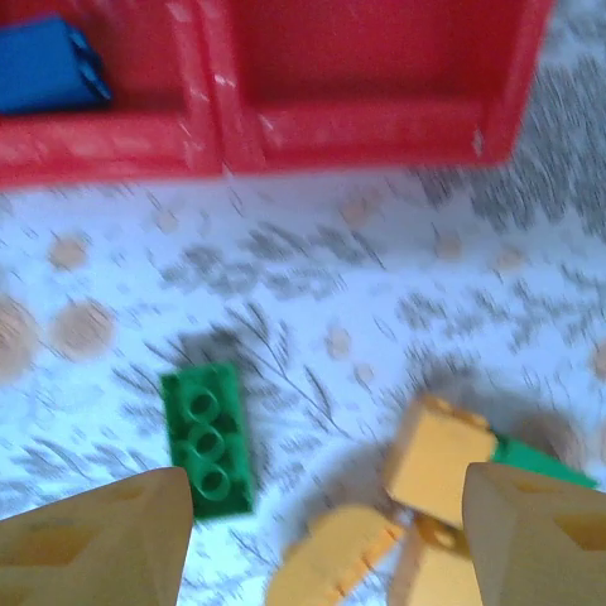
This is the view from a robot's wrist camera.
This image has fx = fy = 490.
**Question:** Relative to the blue brick near [38, 65], does the gripper go away from or toward it when sliding slightly left in the camera's view?
**Answer:** Toward

**Question:** If the image were rotated by 180 degrees, would the flat green brick near [207, 442] lie to the left or right of the blue brick near [38, 65]?
**Answer:** Left

